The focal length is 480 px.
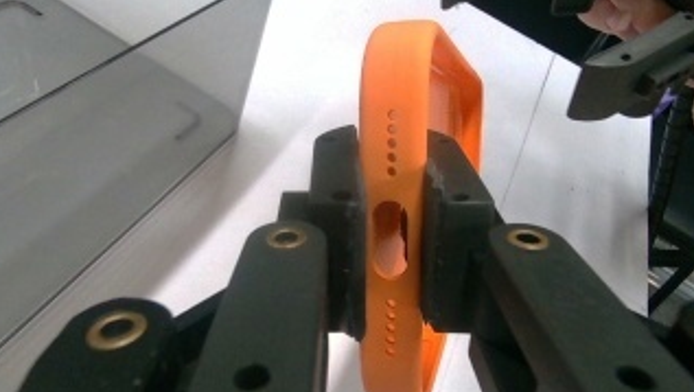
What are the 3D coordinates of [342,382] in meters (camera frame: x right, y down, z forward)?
(-0.002, 0.079, 0.200)

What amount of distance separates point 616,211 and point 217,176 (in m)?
0.28

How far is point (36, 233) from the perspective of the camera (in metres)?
0.15

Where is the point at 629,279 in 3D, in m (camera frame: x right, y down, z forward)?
(0.180, 0.053, 0.300)

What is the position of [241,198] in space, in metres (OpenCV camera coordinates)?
(-0.053, 0.001, 0.240)

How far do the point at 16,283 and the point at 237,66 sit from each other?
121mm

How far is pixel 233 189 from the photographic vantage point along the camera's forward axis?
9.47 inches

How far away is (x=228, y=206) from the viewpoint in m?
0.23

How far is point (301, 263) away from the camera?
2.76 inches

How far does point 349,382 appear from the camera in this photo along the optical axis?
20.1 cm

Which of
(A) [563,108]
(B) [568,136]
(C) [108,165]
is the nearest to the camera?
(C) [108,165]

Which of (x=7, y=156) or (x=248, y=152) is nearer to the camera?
(x=7, y=156)

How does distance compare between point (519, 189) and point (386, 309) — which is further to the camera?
point (519, 189)

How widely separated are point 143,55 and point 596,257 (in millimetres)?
285

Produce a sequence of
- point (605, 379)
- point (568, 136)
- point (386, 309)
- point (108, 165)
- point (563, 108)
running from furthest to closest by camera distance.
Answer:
point (563, 108) → point (568, 136) → point (108, 165) → point (386, 309) → point (605, 379)

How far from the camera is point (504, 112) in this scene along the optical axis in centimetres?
37.2

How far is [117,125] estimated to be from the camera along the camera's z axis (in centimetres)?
15.2

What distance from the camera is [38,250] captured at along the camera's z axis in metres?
0.15

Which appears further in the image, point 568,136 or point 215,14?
point 568,136

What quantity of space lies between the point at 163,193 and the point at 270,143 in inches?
2.73

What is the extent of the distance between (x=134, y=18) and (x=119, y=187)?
0.15 meters

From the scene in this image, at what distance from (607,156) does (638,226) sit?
69mm

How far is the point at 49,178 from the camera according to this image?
0.445ft
